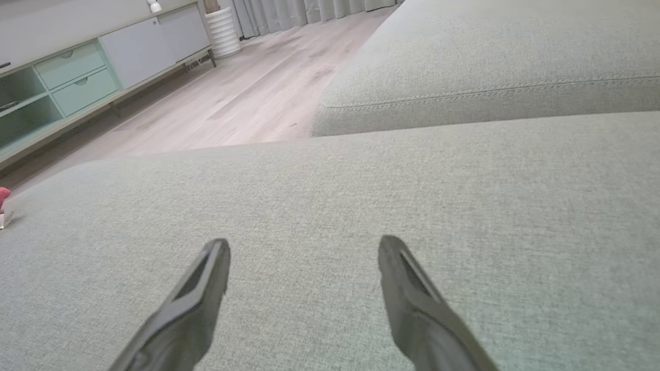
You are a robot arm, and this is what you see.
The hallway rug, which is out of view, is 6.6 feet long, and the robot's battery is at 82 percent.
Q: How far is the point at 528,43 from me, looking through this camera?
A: The point at 528,43 sits about 53 cm away.
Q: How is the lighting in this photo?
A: Bright, soft and even
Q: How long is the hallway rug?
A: The hallway rug is 6.6 feet long.
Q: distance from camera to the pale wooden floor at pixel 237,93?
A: The depth is 217 cm.
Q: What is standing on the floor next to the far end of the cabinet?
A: A white ribbed pot is standing next to the far end of the cabinet.
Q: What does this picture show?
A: It shows a gripper's two fingers over a grey-green fabric sofa, with a wooden floor, a low cabinet and curtains in the background.
